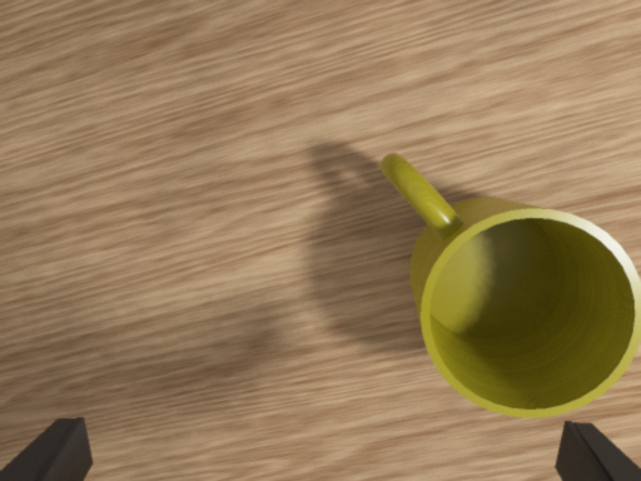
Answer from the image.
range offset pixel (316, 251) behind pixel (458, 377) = 8 centimeters.
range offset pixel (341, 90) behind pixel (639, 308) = 8 centimeters.
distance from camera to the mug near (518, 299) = 25 centimeters.
